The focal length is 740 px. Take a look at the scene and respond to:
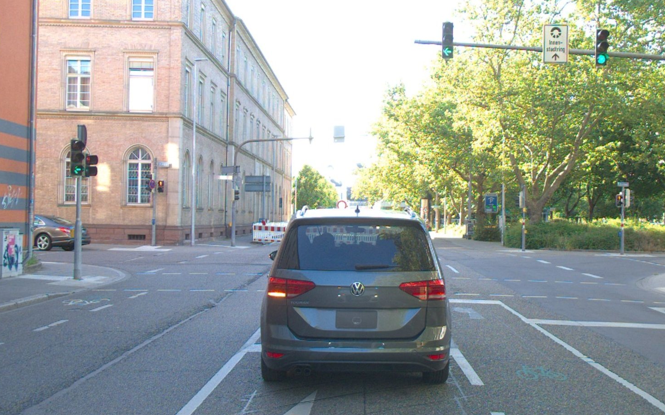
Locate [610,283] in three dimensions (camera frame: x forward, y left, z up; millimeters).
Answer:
(18876, -7233, -1888)

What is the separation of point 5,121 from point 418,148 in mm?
49420

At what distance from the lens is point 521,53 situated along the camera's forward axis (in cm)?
4235

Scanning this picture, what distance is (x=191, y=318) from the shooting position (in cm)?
1143

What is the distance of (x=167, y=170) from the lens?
3551cm

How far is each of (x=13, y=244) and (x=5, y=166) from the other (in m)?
1.72

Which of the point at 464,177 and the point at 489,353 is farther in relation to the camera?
the point at 464,177

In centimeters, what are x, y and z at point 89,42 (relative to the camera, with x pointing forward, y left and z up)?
(3578, 1158, 754)

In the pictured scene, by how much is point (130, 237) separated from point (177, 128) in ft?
18.0

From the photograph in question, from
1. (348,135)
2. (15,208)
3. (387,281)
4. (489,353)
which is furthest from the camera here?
(348,135)

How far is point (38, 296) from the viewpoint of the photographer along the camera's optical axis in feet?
45.4

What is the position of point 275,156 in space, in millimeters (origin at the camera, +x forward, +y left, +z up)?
(72789, 5547, 4774)

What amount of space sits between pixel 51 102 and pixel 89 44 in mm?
3205

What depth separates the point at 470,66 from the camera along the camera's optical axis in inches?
1541

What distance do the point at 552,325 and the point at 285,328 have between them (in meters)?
6.08

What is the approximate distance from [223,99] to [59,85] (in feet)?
41.9

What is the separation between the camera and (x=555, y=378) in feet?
24.0

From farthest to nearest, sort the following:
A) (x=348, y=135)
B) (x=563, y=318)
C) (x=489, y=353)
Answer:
(x=348, y=135) → (x=563, y=318) → (x=489, y=353)

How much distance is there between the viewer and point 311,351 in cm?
601

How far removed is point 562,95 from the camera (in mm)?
36438

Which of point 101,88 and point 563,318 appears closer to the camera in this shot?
point 563,318

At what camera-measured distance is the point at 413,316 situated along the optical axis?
6107 mm

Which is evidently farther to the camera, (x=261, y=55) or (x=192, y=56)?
(x=261, y=55)
